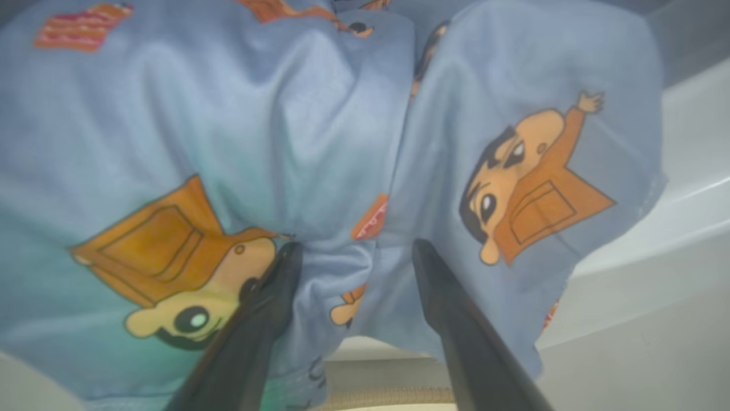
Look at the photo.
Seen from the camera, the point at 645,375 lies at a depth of 323 millimetres.
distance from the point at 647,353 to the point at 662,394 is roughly 48 millimetres
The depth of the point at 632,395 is 309 millimetres.
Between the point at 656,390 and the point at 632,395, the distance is 41 millimetres.
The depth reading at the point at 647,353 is 341 millimetres.
